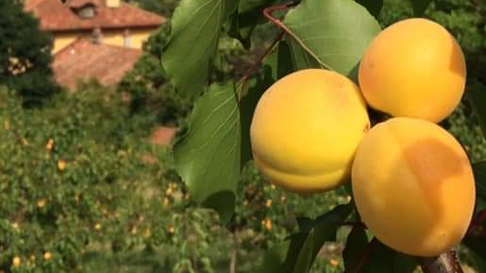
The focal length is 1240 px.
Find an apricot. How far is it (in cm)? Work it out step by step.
Location: (413, 186)
Endpoints: (387, 121), (441, 252)
Size in the image = sqrt((441 - 387)^2 + (252 - 121)^2) = 142 px
Actual size ≈ 5.2 cm
Distance = focal length * actual size / size in the image = 1240 * 5.2 / 142 = 45.4 cm
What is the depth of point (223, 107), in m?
0.550
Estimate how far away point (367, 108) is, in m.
0.489
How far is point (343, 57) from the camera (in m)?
0.508
